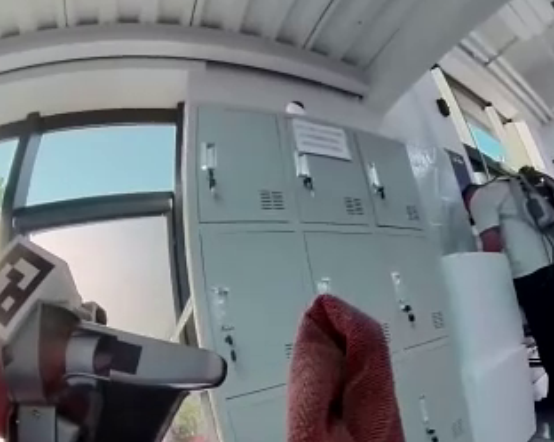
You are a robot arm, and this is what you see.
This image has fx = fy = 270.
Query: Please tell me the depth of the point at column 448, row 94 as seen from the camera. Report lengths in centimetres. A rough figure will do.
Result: 365 cm
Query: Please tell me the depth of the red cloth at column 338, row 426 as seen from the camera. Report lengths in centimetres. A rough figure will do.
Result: 7 cm
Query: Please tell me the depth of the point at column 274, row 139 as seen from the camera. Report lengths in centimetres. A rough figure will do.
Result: 96 cm
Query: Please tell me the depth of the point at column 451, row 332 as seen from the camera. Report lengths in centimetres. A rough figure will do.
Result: 83 cm
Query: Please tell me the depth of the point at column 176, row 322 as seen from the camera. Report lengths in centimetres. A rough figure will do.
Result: 132 cm
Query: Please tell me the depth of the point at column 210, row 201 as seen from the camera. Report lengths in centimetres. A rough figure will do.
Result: 78 cm
